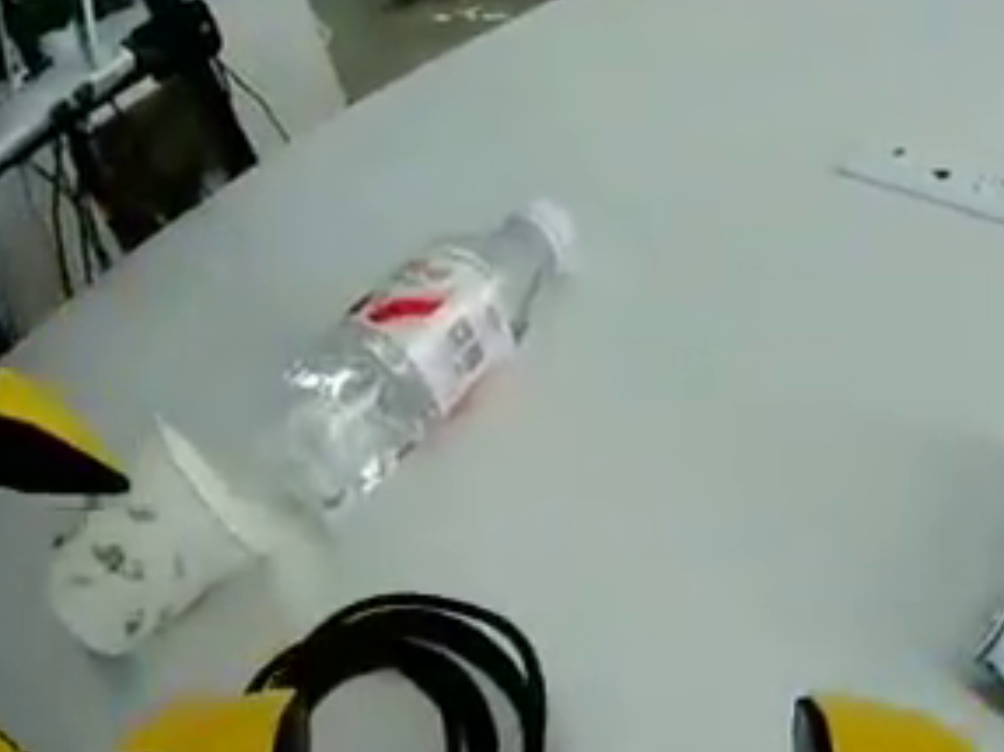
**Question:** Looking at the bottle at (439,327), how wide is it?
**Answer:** 6 cm or so.

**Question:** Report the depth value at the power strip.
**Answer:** Maybe 37 cm.

